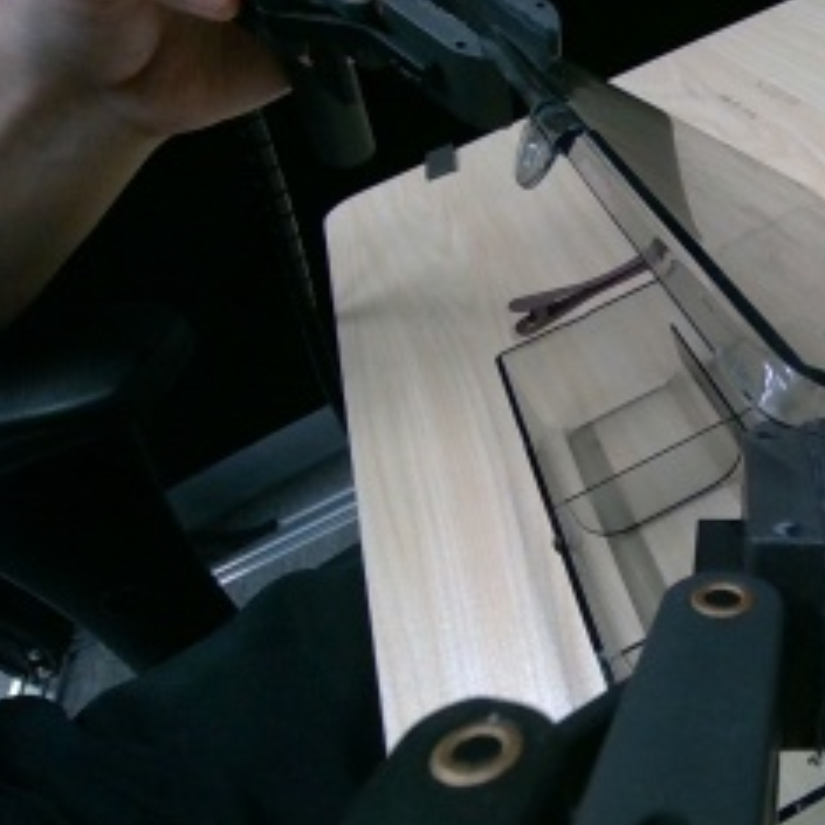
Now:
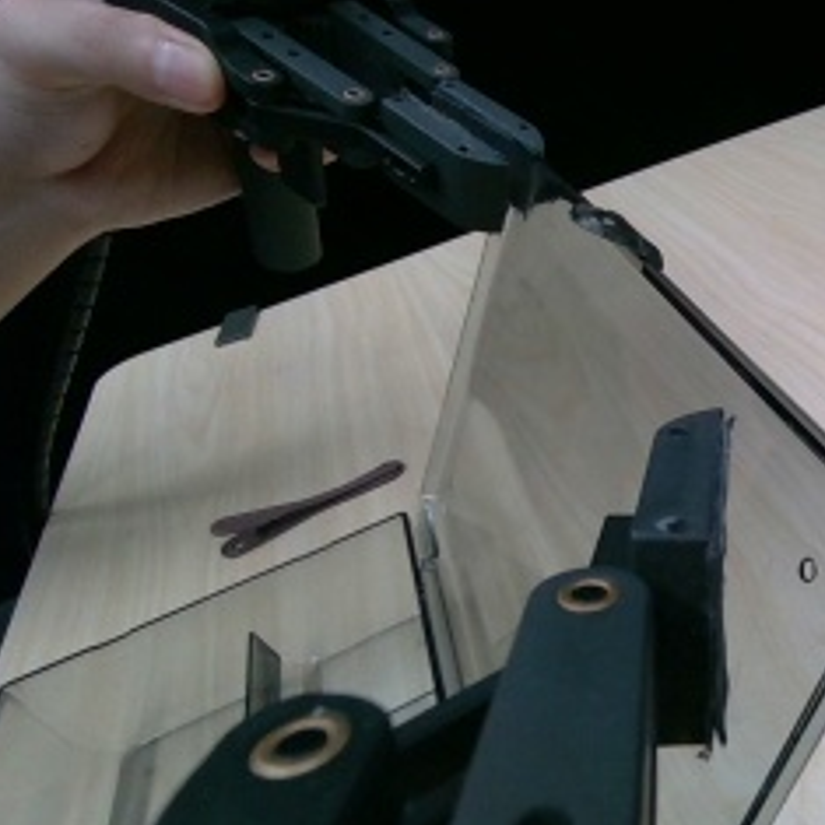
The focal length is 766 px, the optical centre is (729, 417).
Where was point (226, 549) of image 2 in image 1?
[519, 327]
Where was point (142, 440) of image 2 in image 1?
[392, 259]
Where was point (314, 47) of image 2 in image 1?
out of view
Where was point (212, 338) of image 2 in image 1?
[420, 175]
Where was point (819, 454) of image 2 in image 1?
on the gripper
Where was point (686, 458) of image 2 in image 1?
on the gripper
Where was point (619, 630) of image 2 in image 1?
on the gripper
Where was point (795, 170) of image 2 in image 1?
out of view
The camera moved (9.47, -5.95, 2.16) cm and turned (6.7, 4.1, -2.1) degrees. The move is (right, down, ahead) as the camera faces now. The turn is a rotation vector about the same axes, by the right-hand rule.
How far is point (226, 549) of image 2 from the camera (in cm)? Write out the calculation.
Match in image 1: (519, 327)
Lens distortion: small
Without the rotation = (519, 327) rotated by (-6.7, -4.1, 2.1) degrees = (462, 407)
Disparity in x = 462 − 226 = 236 px
Pixels from centre = 462 − 729 = -267 px
Depth = (focal length × move right − pixels from centre × move ahead) ÷ disparity = (766 × 9.47 − (-267) × 2.16) ÷ 236 = (7254.02 − (-576.72)) ÷ 236 = 7830.74 ÷ 236 = 33.2 cm
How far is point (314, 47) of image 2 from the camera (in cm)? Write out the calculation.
Match in image 1: out of view, so can't triangulate
Depth ≈ 23.1 cm
